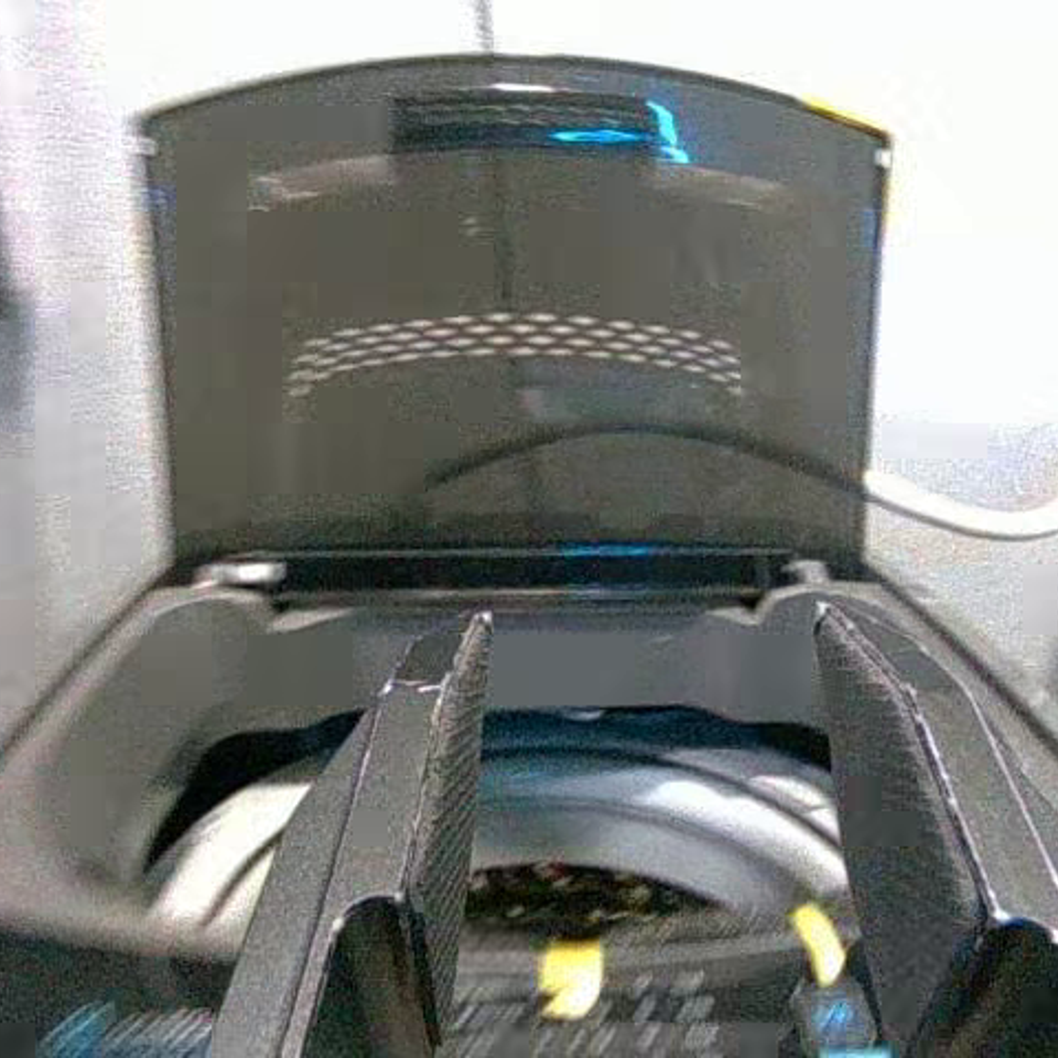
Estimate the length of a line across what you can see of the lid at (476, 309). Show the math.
Real size: about 38.7 cm
Endpoints: (165, 307), (872, 312)
Size in pixels = sqrt((872 - 165)^2 + (312 - 307)^2) = 707 px
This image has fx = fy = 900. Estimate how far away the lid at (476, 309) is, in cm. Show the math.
Distance = focal length * real size / size in pixels = 900 * 38.7 / 707 = 49.3 cm
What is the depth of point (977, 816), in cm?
7.3
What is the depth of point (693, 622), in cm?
50.1
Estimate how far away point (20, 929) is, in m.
0.25
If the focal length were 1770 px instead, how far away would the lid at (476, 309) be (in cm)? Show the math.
Distance = focal length * real size / size in pixels = 1770 * 38.7 / 707 = 96.9 cm
